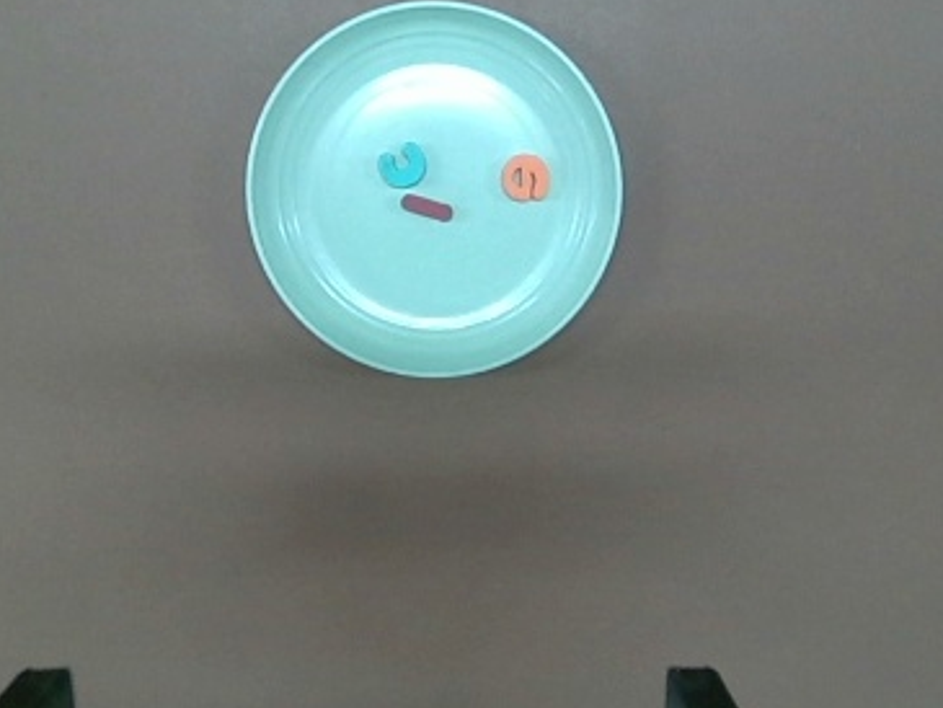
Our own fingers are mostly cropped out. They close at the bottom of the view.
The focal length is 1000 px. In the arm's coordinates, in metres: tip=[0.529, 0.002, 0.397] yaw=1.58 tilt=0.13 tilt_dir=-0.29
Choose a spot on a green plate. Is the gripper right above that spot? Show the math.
Green plate: at (350, 254)
Spot straight below the gripper: (444, 272)
Offset right in the image ≈ -0.052 m
Offset up in the image ≈ 0.010 m
Image right, in the arm's axes = (cos(yaw), sin(yaw)) = (cos(1.58), sin(1.58)) = (-0.009, 1.000)
Image up, in the arm's axes = (-sin(yaw), cos(yaw)) = (-1.000, -0.009)
Move = offset right · image right + offset up · image up = -0.052 · (-0.009, 1.000) + 0.010 · (-1.000, -0.009) = (-0.010, -0.052) m
New position = tip + move = (0.529, 0.002) + (-0.010, -0.052) = (0.519, -0.050) m
Length of the move = √((-0.010)² + (-0.052)²) = 0.053 m
Lined up (within 0.02 m)? 0.053 ≥ 0.02, so no
